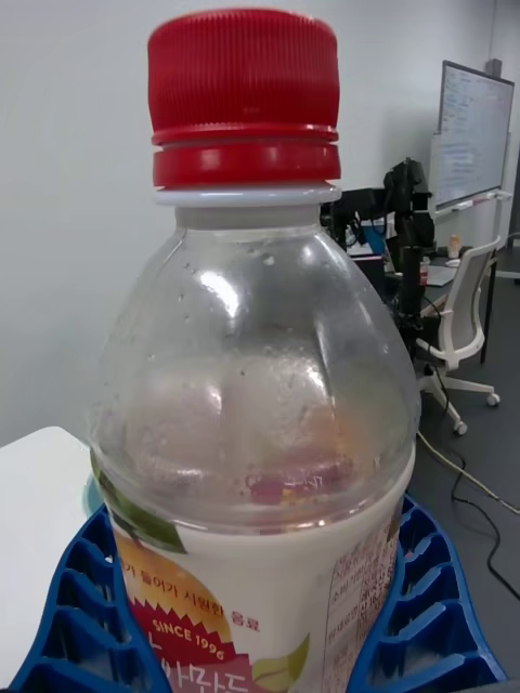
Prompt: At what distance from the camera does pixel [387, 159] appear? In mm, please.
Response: 2869mm

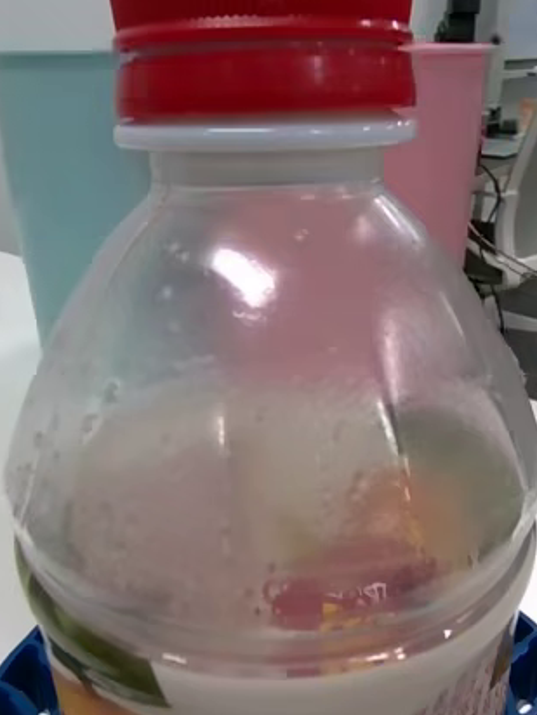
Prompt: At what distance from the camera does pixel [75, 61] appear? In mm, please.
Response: 388mm

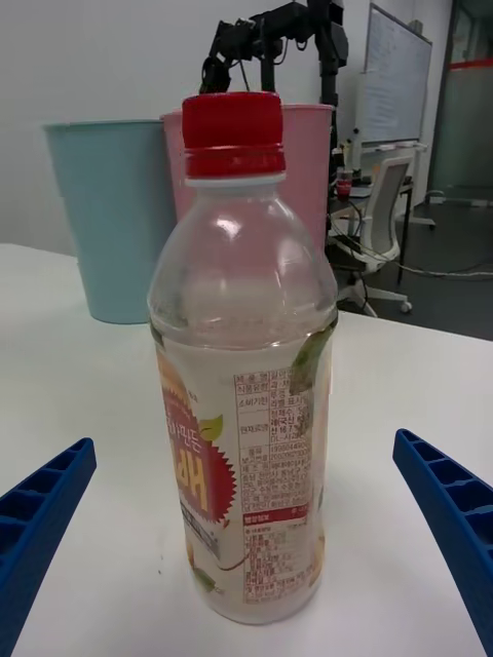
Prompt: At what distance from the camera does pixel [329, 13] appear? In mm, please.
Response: 762mm

